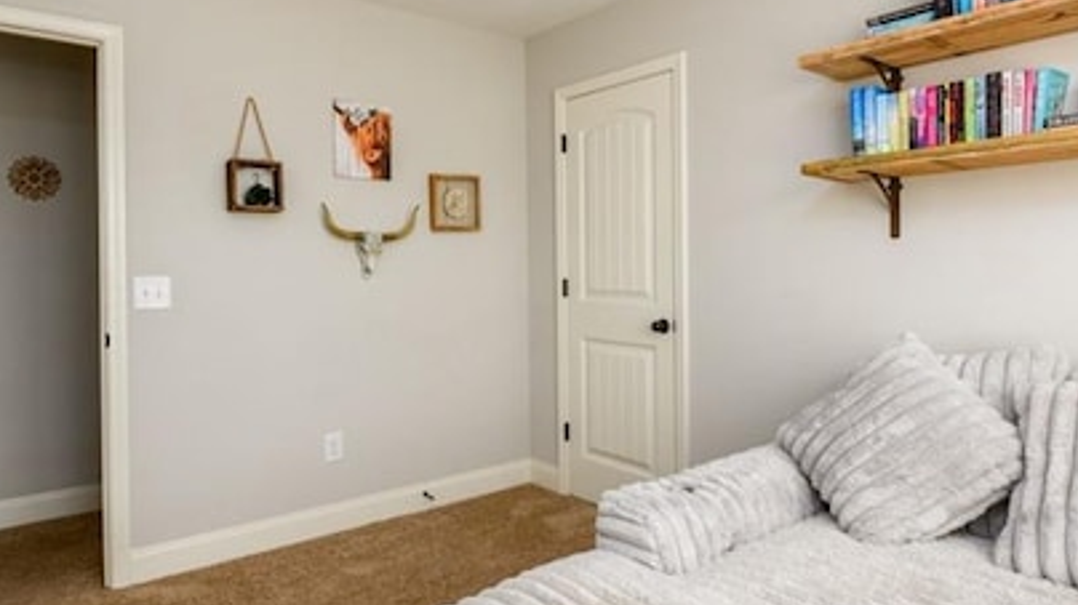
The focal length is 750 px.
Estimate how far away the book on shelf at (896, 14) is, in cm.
225.2
